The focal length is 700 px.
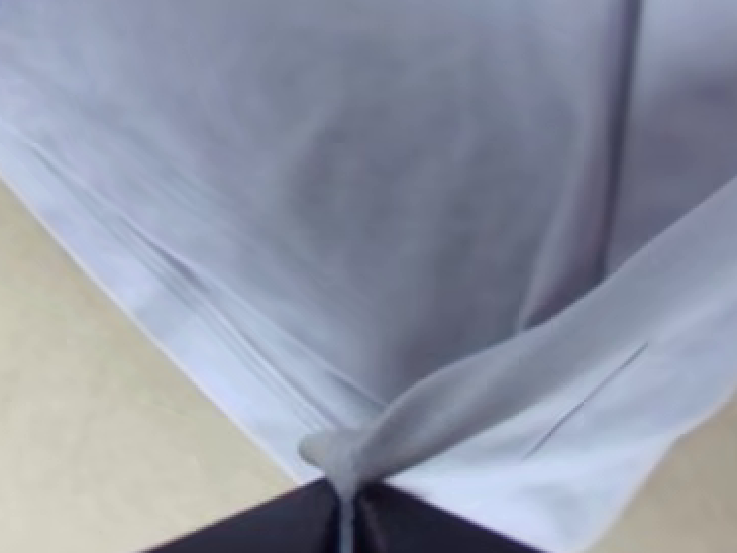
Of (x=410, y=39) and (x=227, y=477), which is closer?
(x=227, y=477)

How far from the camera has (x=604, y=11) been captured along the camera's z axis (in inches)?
8.02

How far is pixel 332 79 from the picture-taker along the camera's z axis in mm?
194

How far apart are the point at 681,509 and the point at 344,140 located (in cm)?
14.2

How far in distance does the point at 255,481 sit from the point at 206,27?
13.1cm

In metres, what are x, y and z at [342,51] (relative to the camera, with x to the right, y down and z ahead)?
(-0.007, -0.065, 0.196)

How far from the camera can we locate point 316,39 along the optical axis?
0.196m

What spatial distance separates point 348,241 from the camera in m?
0.186

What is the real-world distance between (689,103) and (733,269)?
2.19 inches

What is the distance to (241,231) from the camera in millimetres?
185

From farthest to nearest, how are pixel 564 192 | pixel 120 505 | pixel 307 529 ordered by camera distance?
pixel 564 192 → pixel 120 505 → pixel 307 529

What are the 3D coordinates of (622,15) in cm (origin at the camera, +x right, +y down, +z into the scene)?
(8.2, -8.5, 20.5)

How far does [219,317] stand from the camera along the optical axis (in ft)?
0.592

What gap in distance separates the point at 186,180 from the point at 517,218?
0.091 m

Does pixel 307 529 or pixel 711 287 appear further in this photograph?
pixel 711 287

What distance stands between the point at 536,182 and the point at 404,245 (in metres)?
0.042

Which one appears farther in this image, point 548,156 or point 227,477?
point 548,156

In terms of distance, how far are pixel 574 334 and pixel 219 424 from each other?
0.093 metres

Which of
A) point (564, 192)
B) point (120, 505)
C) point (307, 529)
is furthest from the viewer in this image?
point (564, 192)

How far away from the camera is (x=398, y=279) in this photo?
0.185m

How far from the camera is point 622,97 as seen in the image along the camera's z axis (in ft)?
0.657

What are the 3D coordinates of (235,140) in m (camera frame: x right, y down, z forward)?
(-0.037, -0.038, 0.189)

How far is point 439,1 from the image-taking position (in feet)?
0.659
